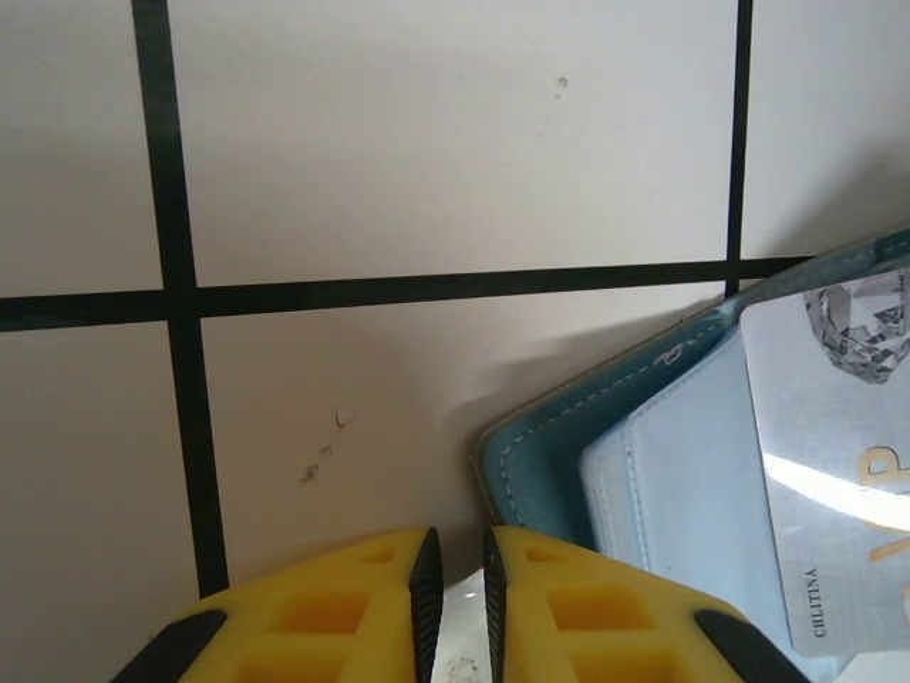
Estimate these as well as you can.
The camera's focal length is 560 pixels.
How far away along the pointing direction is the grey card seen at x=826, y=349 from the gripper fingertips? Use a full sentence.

Measured along the approach axis, the fingertips are short of the grey card seen at x=826, y=349 by 30 millimetres.

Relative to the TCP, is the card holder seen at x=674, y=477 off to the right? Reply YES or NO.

YES.

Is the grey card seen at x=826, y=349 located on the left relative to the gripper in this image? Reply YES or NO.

NO.

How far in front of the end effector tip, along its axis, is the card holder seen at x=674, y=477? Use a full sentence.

For the fingertips to be even with the card holder seen at x=674, y=477, the arm must advance 11 millimetres.

